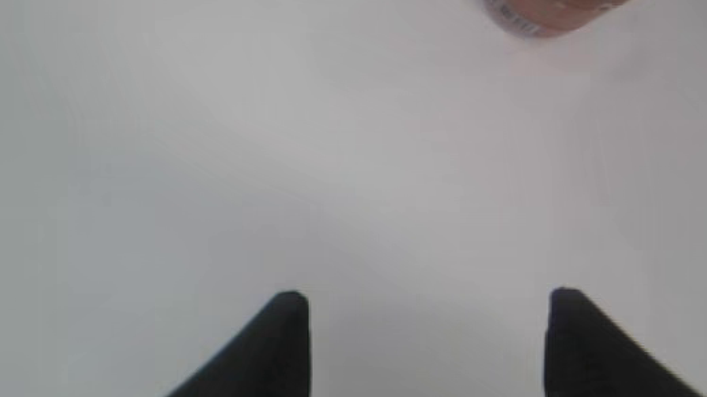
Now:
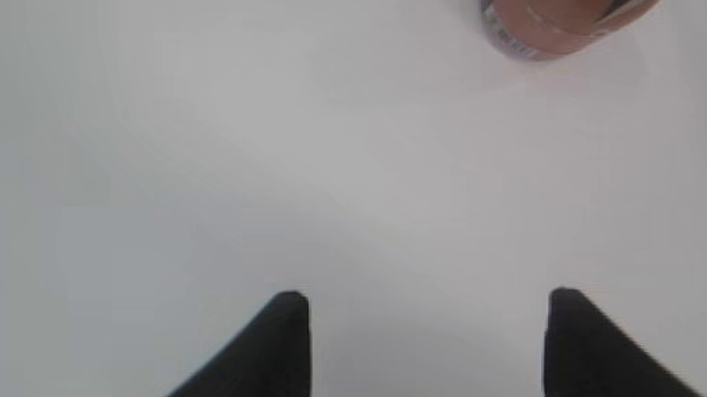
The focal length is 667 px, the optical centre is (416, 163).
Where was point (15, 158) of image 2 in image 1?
[11, 136]
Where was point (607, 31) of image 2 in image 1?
[610, 6]
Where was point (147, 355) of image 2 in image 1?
[147, 334]
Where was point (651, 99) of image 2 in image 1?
[655, 77]
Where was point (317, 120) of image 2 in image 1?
[316, 98]
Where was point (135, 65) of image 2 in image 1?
[131, 42]
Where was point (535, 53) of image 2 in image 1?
[537, 29]
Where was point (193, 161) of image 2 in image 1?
[191, 139]
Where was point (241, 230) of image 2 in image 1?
[240, 209]
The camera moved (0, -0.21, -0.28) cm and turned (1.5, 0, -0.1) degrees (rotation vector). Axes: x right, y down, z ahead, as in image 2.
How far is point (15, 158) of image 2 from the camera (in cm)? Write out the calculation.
In image 1: (11, 136)
Lens distortion: small
Corrected for the turn = (11, 136) rotated by (-1.5, 0, 0.1) degrees = (11, 153)
Disparity in y = 153 - 158 = -5 px, too small to triangulate
Depth by eye ≈ 26.7 cm
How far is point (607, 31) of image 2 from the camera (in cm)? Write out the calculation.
In image 1: (610, 6)
Lens distortion: small
Corrected for the turn = (610, 6) rotated by (-1.5, 0, 0.1) degrees = (609, 25)
Disparity in y = 25 - 31 = -6 px, too small to triangulate
Depth by eye ≈ 24.9 cm
